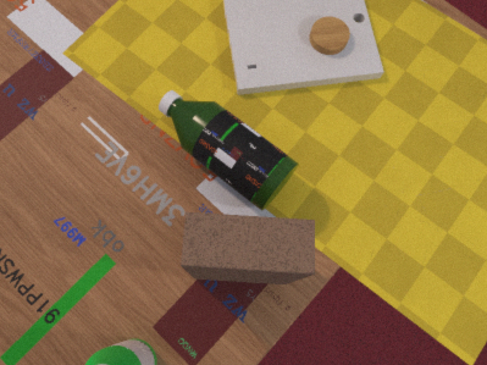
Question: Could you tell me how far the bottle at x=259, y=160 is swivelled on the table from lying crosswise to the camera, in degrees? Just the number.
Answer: 39

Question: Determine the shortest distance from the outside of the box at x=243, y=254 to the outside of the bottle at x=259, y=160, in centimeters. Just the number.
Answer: 3.6

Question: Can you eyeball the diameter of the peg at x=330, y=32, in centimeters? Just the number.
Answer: 5.2

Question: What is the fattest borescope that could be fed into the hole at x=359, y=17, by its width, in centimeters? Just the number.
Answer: 1.6

